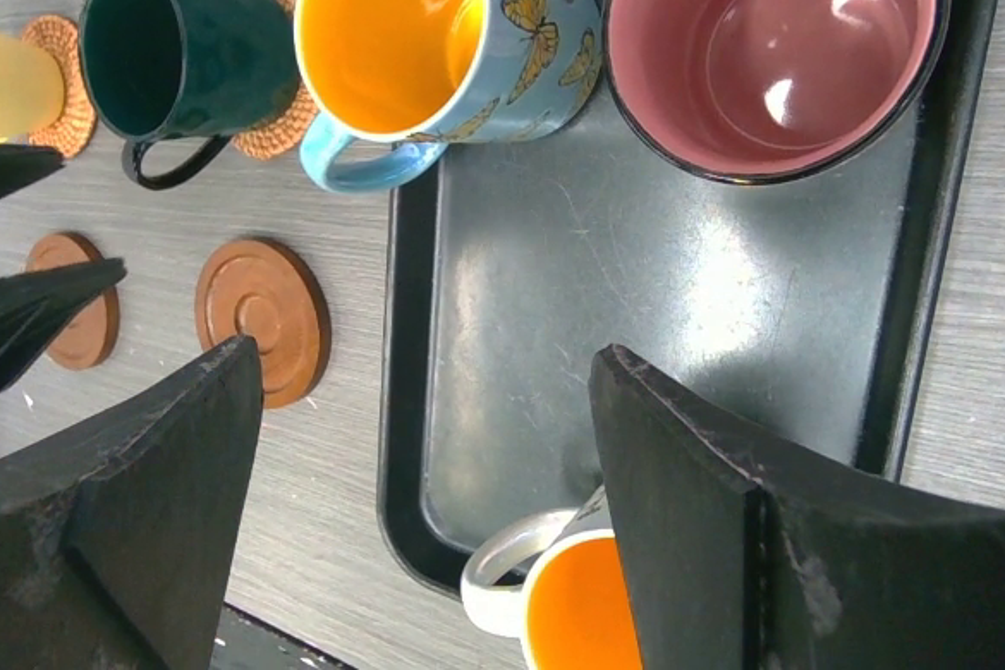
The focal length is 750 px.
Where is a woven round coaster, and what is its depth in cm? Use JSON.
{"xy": [50, 33], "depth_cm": 54.8}
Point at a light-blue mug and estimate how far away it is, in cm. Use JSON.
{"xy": [445, 30], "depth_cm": 32.5}
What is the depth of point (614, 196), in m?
0.346
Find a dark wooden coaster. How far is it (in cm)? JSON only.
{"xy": [258, 292], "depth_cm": 47.0}
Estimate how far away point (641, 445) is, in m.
0.114
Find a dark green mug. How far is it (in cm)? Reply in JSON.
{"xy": [188, 59], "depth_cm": 35.2}
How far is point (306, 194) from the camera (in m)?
0.445
